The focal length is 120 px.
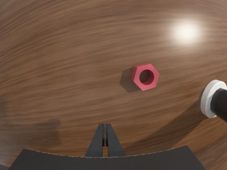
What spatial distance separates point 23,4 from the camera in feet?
0.507

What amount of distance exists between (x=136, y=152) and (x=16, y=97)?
29.6 centimetres

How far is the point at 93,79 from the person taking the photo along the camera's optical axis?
198 mm

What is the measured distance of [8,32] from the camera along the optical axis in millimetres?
165

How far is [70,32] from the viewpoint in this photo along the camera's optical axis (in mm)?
178

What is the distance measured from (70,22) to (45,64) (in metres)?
0.086

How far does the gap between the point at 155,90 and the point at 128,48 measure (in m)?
0.088

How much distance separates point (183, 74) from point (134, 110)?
11.9 centimetres

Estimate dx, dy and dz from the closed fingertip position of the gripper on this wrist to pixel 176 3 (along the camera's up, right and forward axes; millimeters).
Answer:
(202, 133, 47)

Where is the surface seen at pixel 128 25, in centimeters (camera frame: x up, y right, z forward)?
(9.8, 2.7, 18.1)

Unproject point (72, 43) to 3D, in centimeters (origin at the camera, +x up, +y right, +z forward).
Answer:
(6.9, -6.7, 18.3)

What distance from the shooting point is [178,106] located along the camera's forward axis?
21.9cm

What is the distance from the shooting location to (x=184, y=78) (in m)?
0.206

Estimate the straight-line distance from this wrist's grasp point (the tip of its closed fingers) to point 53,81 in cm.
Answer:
13.2

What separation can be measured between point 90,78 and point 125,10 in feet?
0.430

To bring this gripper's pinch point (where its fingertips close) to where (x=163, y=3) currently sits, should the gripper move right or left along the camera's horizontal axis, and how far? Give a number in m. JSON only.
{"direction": "right", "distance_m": 0.103}

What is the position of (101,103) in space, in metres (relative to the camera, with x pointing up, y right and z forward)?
(-0.033, -0.021, 0.209)

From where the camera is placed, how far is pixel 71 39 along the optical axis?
0.181m

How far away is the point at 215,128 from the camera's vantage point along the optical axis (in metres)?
0.246

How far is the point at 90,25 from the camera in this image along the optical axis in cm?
17.8

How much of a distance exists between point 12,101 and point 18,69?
0.080m
